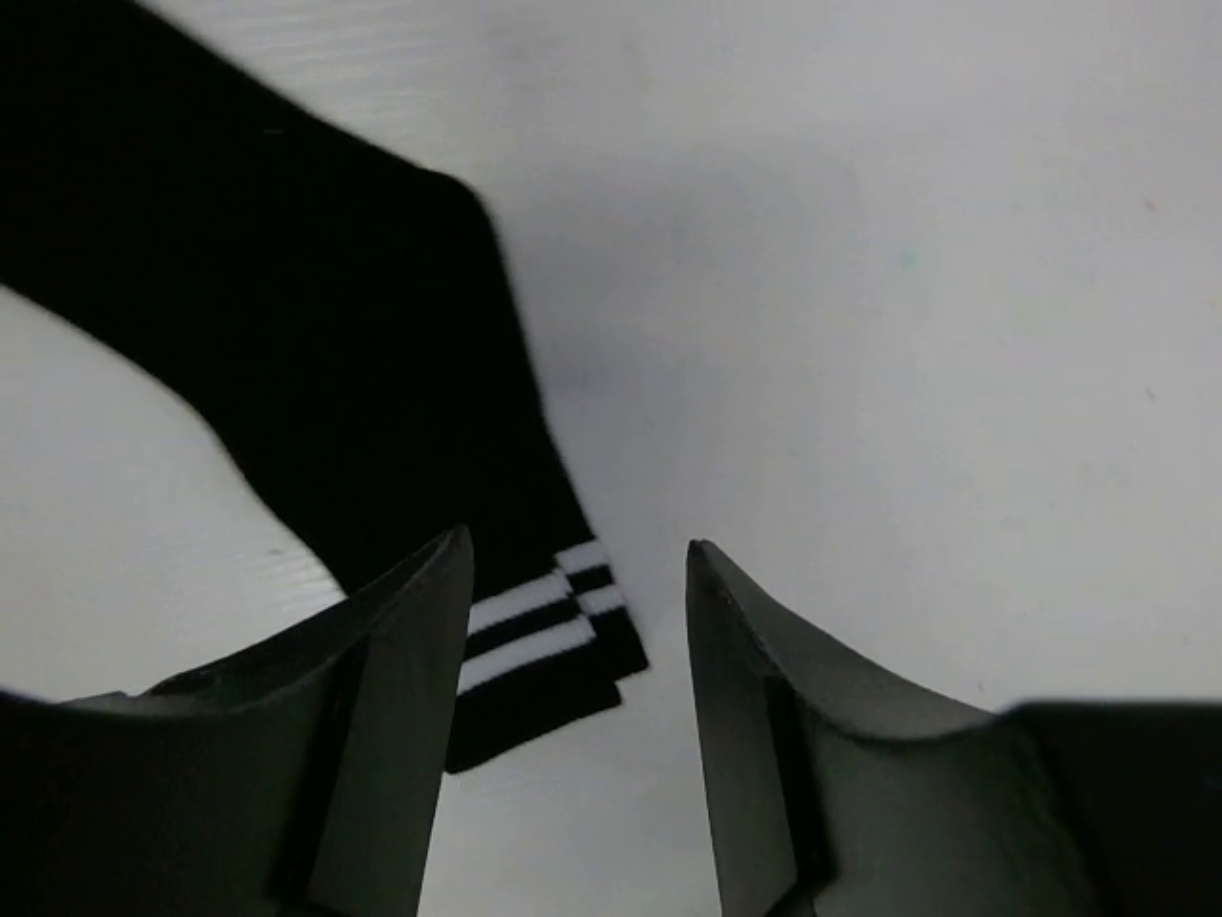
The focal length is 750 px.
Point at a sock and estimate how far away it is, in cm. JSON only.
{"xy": [308, 281], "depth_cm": 22.1}
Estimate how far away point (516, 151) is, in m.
0.23
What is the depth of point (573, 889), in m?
0.31
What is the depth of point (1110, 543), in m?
0.32
